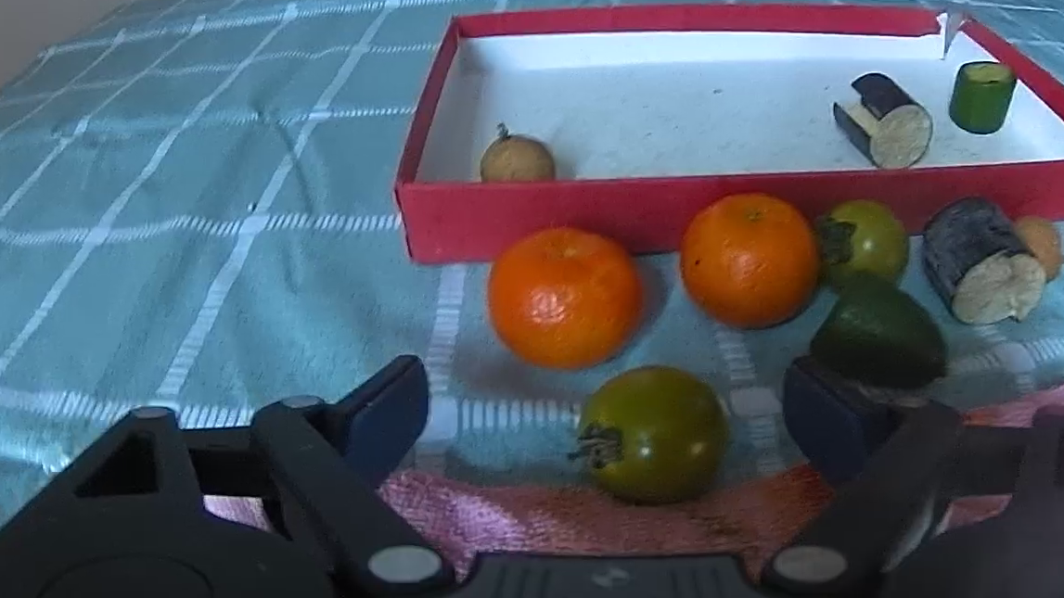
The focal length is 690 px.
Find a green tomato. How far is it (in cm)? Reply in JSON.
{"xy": [650, 433], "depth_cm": 14.7}
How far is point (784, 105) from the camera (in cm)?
34.9
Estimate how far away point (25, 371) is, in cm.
17.9
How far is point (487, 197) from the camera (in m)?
0.223
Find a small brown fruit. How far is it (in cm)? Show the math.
Pixel: (516, 158)
Endpoints: (483, 152), (550, 152)
Apparent size = 550 - 483 = 67 px
Physical size: about 2.5 cm
Depth = focal length * physical size / apparent size = 690 * 2.5 / 67 = 25.7 cm
